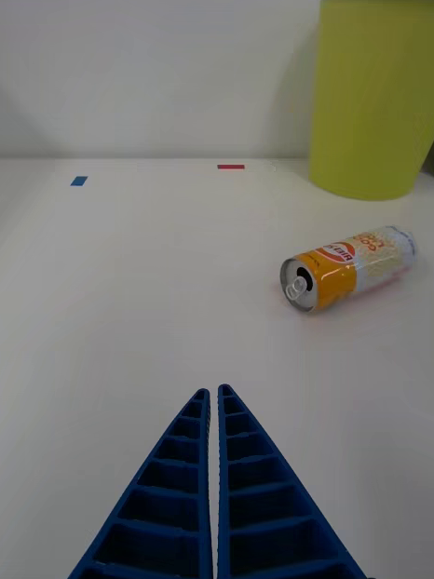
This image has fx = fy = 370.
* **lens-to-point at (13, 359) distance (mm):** 292
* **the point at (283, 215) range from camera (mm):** 485
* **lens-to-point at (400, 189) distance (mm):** 520
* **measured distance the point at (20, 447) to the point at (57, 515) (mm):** 55
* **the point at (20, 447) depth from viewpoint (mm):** 235
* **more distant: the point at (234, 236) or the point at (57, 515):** point at (234, 236)
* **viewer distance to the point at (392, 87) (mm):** 421
